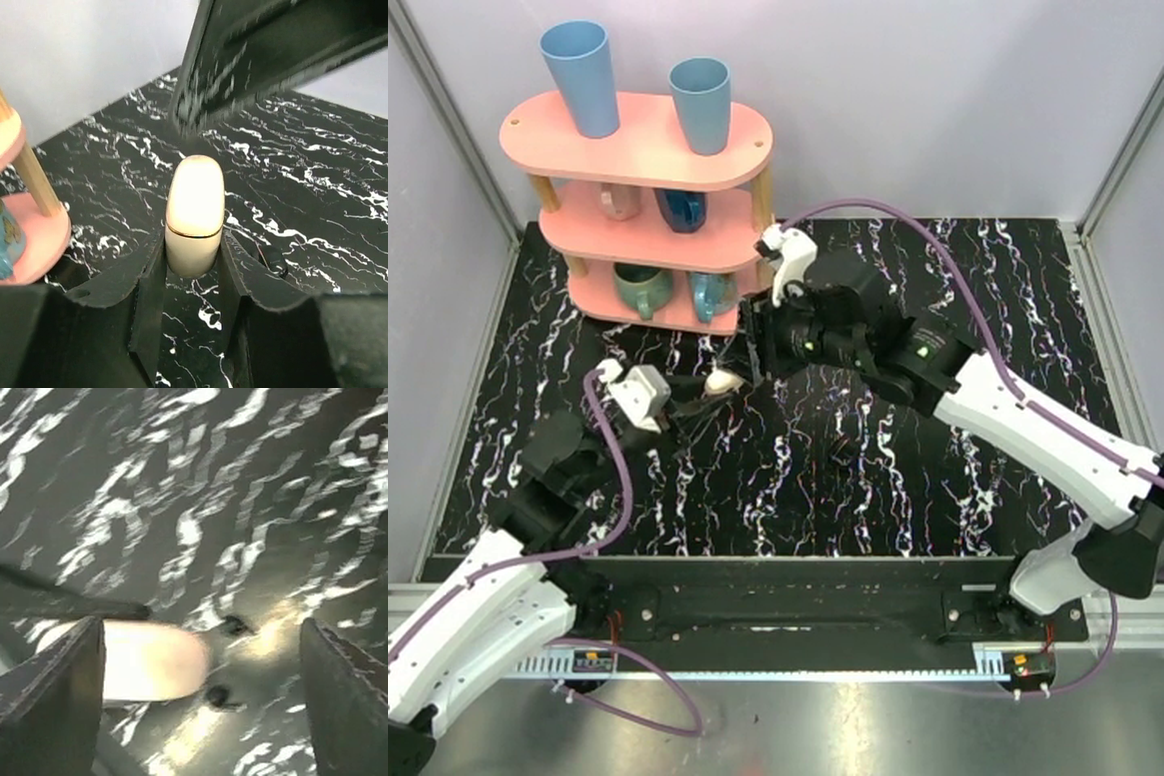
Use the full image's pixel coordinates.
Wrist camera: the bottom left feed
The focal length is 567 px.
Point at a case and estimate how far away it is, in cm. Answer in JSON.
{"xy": [149, 659], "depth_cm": 16.7}
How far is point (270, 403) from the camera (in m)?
0.501
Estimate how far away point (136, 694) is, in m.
0.170
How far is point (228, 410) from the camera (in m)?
0.515
